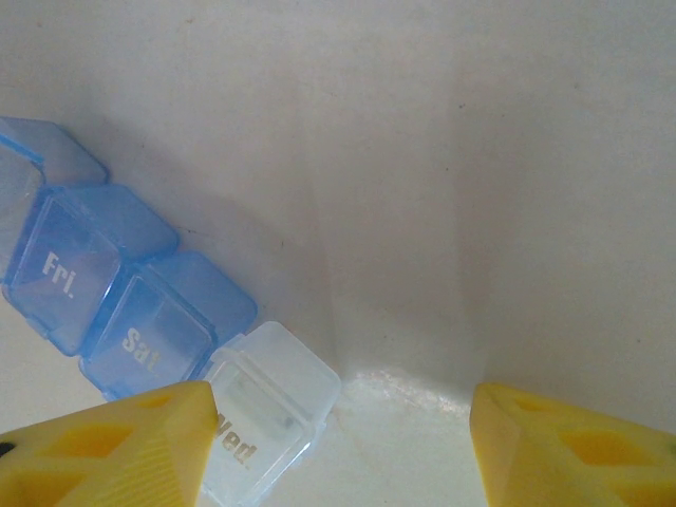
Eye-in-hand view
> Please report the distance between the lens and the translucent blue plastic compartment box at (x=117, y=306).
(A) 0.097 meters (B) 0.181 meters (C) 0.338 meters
(A) 0.097 meters
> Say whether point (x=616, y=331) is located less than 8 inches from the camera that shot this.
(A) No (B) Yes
(B) Yes
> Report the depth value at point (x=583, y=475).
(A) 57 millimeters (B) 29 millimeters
(A) 57 millimeters
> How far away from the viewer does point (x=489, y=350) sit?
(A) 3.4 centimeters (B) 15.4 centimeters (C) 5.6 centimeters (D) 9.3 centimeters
(D) 9.3 centimeters
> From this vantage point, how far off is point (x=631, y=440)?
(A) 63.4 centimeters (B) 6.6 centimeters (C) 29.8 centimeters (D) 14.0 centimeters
(B) 6.6 centimeters
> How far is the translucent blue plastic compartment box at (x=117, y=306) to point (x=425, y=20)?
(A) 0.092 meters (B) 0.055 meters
(A) 0.092 meters
